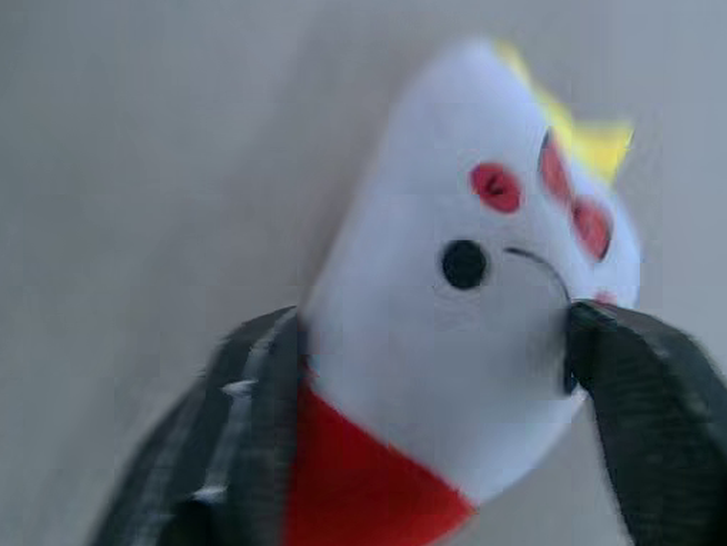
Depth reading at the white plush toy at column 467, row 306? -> Relative to the camera, the white plush toy at column 467, row 306 sits at a depth of 9.9cm.
